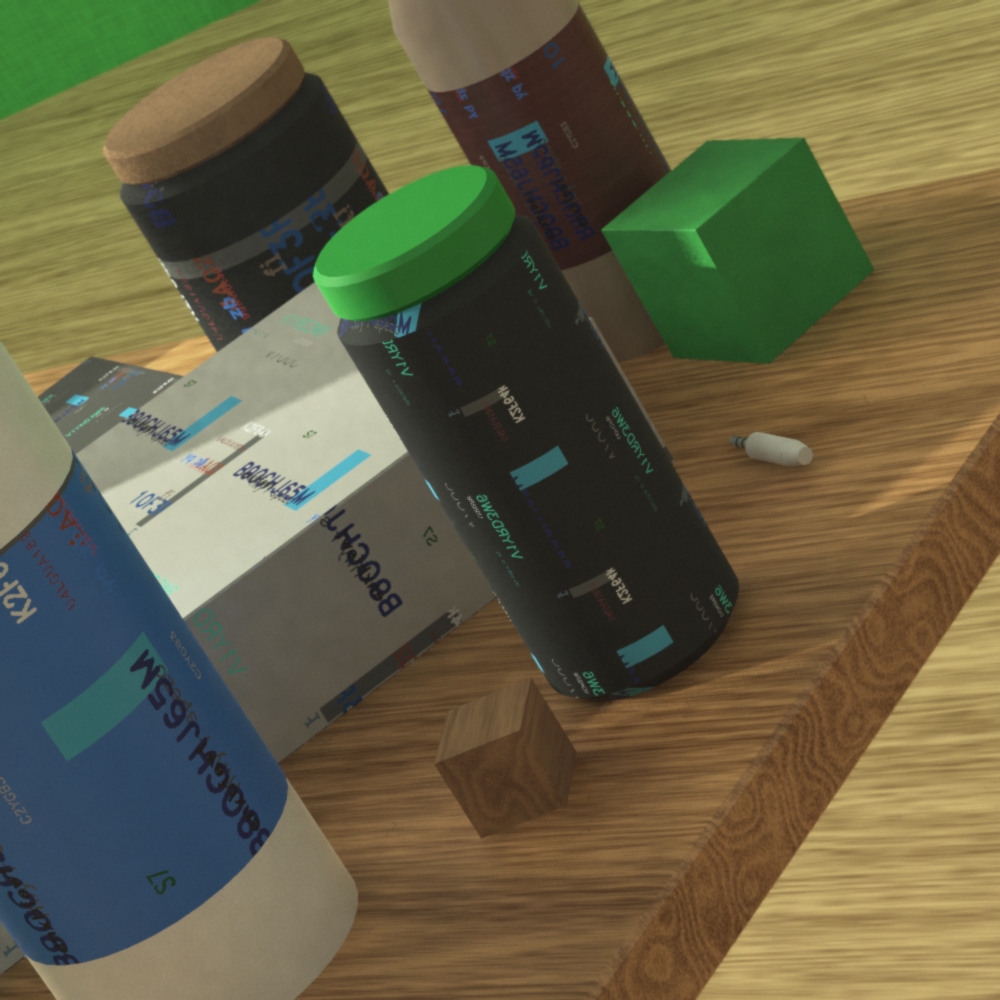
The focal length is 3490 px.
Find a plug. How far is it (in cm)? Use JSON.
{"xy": [774, 449], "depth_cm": 108.2}
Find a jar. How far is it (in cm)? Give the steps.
Location: (527, 434)
Opposite edges: (387, 195), (666, 680)
Apparent size = sqrt((666 - 387)^2 + (680 - 195)^2) = 560 px
Physical size ≈ 16.0 cm
Depth = focal length * physical size / apparent size = 3490 * 16.0 / 560 = 99.7 cm
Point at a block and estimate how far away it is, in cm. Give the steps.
Location: (739, 250)
Opposite edges: (644, 305), (835, 197)
Apparent size = sqrt((835 - 644)^2 + (305 - 197)^2) = 219 px
Physical size ≈ 7.5 cm
Depth = focal length * physical size / apparent size = 3490 * 7.5 / 219 = 119.5 cm
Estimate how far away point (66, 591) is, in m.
0.913
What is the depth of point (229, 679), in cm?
107.7
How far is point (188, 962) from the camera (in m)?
0.945
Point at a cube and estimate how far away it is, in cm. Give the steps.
Location: (506, 758)
Opposite edges: (481, 697), (529, 819)
Apparent size = sqrt((529 - 481)^2 + (819 - 697)^2) = 131 px
Physical size ≈ 3.8 cm
Depth = focal length * physical size / apparent size = 3490 * 3.8 / 131 = 101.2 cm
